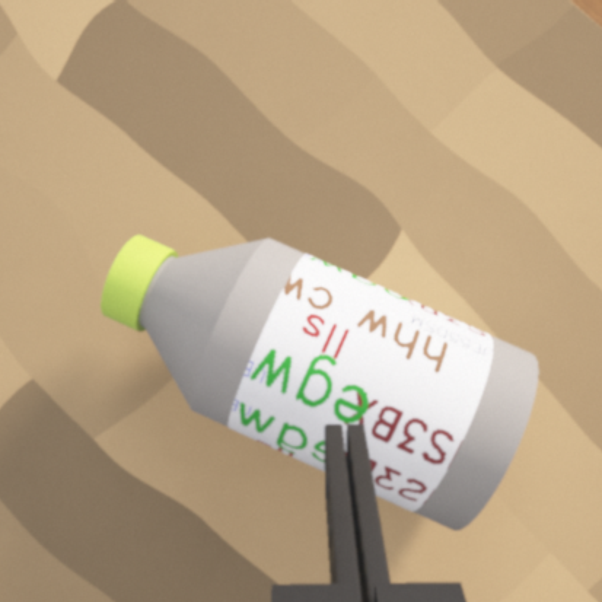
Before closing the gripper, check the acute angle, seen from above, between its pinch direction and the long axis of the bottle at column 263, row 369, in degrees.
25°
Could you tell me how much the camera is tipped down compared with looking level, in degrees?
78°
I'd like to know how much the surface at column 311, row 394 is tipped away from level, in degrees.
24°
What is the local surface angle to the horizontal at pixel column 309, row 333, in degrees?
5°
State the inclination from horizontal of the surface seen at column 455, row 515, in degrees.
61°
